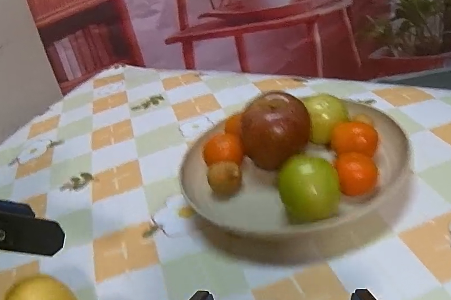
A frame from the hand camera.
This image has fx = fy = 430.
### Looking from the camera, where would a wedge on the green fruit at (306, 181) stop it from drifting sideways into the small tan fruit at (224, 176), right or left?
Left.

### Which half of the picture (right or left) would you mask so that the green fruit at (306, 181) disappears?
Right.

